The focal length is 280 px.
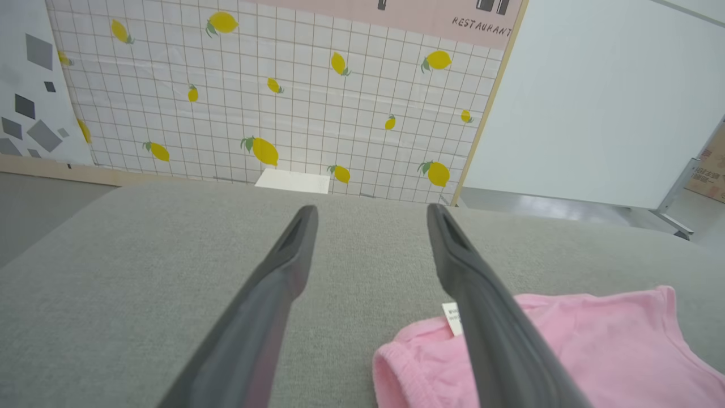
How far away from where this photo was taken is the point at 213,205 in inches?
14.66

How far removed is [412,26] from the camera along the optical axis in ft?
2.414

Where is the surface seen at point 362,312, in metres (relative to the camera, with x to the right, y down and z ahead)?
(0.003, 0.110, 0.254)

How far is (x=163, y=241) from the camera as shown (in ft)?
0.991

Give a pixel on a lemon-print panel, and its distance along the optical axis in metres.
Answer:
(283,101), 0.821 metres

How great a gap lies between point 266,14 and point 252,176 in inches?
19.15

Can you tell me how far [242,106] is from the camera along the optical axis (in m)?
0.824

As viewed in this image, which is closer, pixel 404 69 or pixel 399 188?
pixel 404 69

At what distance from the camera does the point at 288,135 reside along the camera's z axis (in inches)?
34.37

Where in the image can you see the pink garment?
[600,352]

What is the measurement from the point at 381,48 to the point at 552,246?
25.13 inches

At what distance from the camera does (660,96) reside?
3.253ft

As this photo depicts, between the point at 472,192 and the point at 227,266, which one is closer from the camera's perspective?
the point at 227,266

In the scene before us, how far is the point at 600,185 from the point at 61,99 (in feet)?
6.574

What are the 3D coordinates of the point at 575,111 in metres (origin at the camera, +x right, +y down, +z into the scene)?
(0.807, -0.303, 1.013)

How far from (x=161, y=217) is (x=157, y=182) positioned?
0.129 meters

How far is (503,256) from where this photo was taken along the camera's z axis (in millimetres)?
354

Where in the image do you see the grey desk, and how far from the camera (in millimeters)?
(129, 271), 263 millimeters

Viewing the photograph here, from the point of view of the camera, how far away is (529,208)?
1228mm

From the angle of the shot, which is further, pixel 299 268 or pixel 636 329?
pixel 636 329
